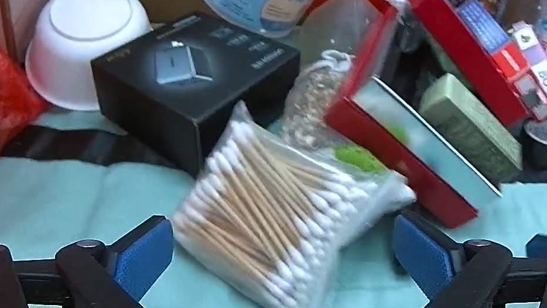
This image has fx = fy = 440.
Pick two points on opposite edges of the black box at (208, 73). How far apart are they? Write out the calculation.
True span ≈ 11.1 cm
Endpoints: (126, 130), (261, 37)
Span in the image = √((261 − 126)² + (130 − 37)²) = 164 px
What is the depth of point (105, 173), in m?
0.252
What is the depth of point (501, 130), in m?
0.211
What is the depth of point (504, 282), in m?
0.081
